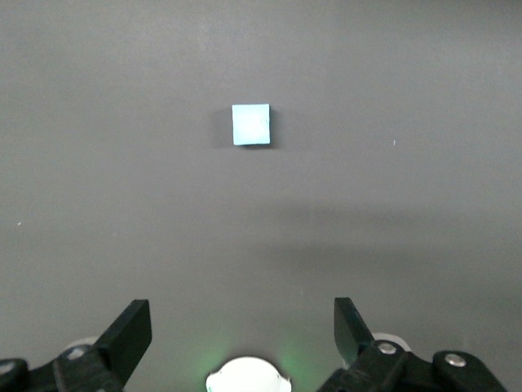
What's the distance between the gripper's fingertips and the blue block at (252, 125)? 15.2 inches
